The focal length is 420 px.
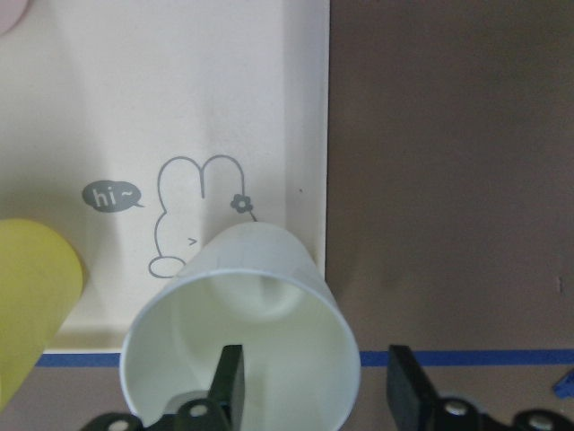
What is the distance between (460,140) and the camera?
19.7cm

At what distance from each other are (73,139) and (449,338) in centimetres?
21.8

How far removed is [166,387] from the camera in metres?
0.154

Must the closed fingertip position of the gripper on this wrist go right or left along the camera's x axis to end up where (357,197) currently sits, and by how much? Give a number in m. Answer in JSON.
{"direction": "right", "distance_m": 0.021}

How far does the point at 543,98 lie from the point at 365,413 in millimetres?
192

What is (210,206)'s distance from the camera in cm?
20.3

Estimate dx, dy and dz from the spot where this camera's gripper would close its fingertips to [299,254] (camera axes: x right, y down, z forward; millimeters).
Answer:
(-8, -42, 10)

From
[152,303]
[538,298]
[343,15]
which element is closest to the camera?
[152,303]

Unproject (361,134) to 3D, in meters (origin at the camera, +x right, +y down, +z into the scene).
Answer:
(0.034, -0.039, 0.196)

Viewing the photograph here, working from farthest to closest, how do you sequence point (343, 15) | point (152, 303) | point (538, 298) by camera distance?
point (538, 298) > point (343, 15) > point (152, 303)

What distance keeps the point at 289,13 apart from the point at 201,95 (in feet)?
0.171

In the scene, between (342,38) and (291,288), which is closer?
(342,38)

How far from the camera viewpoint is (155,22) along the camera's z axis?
17.9 cm

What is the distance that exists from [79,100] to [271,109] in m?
0.087

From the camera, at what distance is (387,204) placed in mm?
206

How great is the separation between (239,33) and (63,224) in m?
0.125

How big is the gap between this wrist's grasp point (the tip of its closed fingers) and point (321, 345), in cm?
1.6

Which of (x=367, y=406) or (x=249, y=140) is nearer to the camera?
(x=249, y=140)

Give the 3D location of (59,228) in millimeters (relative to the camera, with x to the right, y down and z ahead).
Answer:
(-113, 6, 205)

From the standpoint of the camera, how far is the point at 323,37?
0.180 meters

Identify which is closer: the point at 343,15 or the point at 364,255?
the point at 343,15

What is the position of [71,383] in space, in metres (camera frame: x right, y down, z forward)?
(-0.123, 0.094, 0.234)

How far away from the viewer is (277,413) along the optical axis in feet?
0.527

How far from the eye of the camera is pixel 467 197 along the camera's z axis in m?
0.206

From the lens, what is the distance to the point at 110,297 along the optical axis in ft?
0.711

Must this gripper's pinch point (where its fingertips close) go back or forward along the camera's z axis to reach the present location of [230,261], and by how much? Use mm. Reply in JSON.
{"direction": "back", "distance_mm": 26}

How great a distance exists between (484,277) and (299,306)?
9.9 cm
